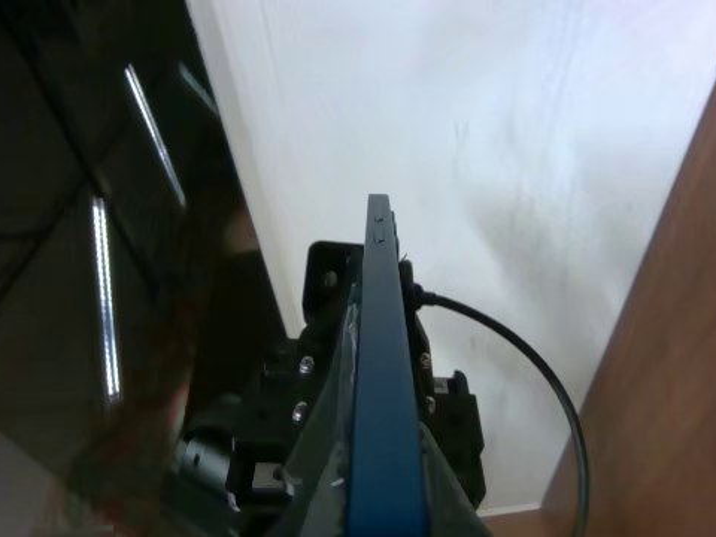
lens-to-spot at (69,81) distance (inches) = 55.6
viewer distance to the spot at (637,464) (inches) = 21.0
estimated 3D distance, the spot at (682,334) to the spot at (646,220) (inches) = 4.5
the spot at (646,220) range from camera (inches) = 17.8
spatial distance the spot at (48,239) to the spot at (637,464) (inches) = 62.8
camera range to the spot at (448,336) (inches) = 22.1
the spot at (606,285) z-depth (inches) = 20.1
